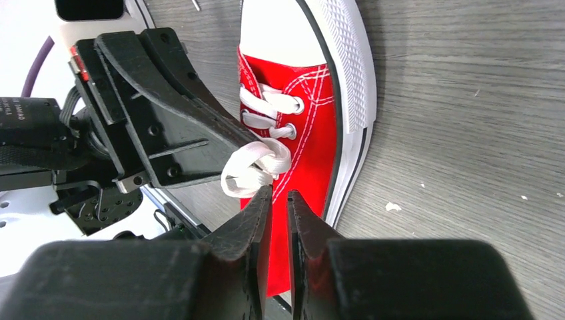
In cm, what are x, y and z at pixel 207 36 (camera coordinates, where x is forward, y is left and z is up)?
(27.5, 7.4, 12.0)

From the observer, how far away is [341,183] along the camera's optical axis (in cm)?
18.0

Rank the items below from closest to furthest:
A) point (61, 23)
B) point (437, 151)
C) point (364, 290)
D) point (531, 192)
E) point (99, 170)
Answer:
1. point (364, 290)
2. point (531, 192)
3. point (437, 151)
4. point (61, 23)
5. point (99, 170)

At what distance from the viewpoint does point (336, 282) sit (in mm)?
34

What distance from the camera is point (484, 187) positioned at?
0.138m

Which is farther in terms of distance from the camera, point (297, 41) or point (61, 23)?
point (61, 23)

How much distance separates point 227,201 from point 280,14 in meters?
0.267

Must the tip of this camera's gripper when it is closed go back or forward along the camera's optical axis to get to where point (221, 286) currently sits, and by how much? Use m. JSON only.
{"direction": "back", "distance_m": 0.103}

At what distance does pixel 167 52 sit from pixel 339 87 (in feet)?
0.387

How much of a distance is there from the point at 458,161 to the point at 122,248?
0.502 ft

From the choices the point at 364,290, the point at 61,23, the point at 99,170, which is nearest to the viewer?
the point at 364,290

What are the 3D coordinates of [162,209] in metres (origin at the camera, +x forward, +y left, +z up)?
(0.593, 0.250, -0.100)

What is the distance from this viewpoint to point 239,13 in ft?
0.754

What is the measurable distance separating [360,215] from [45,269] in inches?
7.59

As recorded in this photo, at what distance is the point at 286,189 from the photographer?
0.179 m

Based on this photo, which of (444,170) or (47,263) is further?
(444,170)

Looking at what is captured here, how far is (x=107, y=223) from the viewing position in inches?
11.28

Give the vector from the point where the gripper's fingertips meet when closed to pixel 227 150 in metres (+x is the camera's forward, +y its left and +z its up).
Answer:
(0.013, 0.029, 0.023)

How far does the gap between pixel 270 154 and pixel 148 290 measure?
0.398 feet

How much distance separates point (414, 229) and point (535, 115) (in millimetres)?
87

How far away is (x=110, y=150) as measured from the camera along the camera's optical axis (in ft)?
0.609

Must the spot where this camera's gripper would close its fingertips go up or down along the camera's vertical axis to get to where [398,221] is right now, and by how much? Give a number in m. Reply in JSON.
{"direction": "down", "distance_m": 0.022}

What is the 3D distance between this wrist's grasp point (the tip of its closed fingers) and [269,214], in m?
0.034

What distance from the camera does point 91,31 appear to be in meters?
0.182

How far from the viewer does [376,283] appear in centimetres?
3.1

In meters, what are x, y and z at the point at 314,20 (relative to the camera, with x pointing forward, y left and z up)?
(0.132, -0.014, 0.065)

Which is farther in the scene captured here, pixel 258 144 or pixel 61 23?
pixel 61 23
